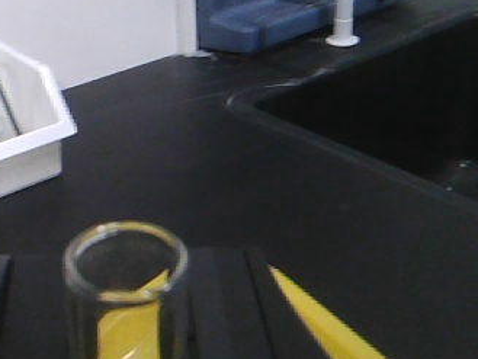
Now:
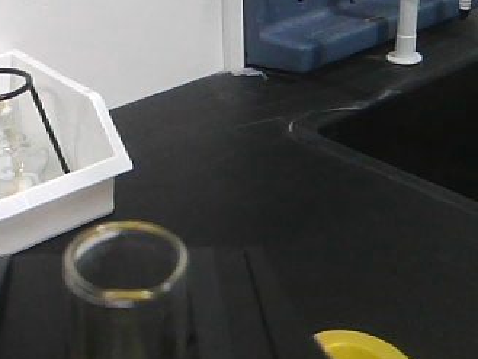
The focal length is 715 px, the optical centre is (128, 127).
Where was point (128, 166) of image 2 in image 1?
[73, 131]
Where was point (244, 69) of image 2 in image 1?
[196, 51]
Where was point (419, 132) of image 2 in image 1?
[354, 109]
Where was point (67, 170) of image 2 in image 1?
[17, 135]
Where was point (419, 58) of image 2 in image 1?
[356, 41]
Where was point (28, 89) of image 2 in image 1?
out of view
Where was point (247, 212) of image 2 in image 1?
[181, 174]
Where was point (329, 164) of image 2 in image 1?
[259, 133]
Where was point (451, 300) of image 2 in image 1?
[345, 242]
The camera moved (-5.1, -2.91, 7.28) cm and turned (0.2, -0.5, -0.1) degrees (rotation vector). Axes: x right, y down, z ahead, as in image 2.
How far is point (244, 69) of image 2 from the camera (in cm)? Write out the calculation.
In image 1: (196, 51)
Lens distortion: small
Without the rotation = (196, 51) rotated by (-0.2, 0.5, 0.1) degrees = (202, 54)
Parallax in x = 202 - 244 = -42 px
Pixels from centre = 202 - 128 = 74 px
Depth = (focal length * move right - pixels from centre * move ahead) / parallax = (715 * (-5.1) - 74 * 7.28) / (-42) = (-3646.5 - 538.72) / (-42) = -4185.22 / (-42) = 99.6 cm
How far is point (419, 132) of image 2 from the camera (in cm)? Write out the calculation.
In image 1: (354, 109)
Lens distortion: small
Without the rotation = (354, 109) rotated by (-0.2, 0.5, 0.1) degrees = (361, 112)
Parallax in x = 361 - 419 = -58 px
Pixels from centre = 361 - 128 = 233 px
Depth = (focal length * move right - pixels from centre * move ahead) / parallax = (715 * (-5.1) - 233 * 7.28) / (-58) = (-3646.5 - 1696.24) / (-58) = -5342.74 / (-58) = 92.1 cm
